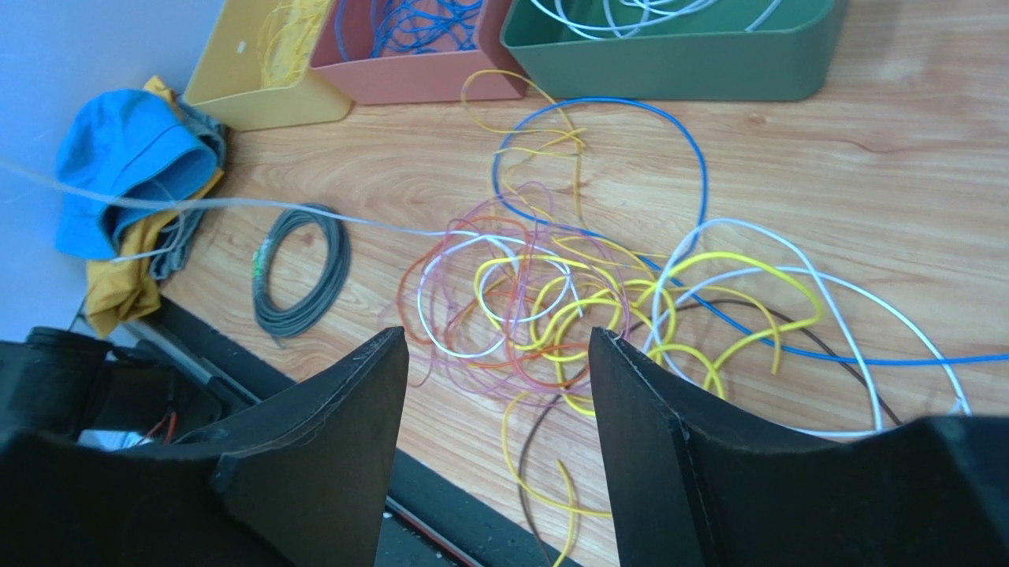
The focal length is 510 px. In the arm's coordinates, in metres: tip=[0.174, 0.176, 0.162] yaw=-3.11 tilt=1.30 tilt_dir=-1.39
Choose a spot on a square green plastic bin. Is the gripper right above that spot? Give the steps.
Square green plastic bin: at (691, 57)
Where the gripper would land: (640, 403)
Gap right in the picture ≈ 0.060 m
Gap up in the picture ≈ 0.169 m
Picture right, in the arm's axes = (cos(yaw), sin(yaw)) = (cos(-3.11), sin(-3.11)) = (-1.000, -0.032)
Picture up, in the arm's axes = (-sin(yaw), cos(yaw)) = (0.032, -1.000)
Move = gap right × picture right + gap up × picture up = 0.060 × (-1.000, -0.032) + 0.169 × (0.032, -1.000) = (-0.055, -0.171) m
Target = tip + move = (0.174, 0.176) + (-0.055, -0.171) = (0.119, 0.005) m
Length of the move = √((-0.055)² + (-0.171)²) = 0.180 m
Lined up (within 0.02 m)? 0.180 ≥ 0.02, so no
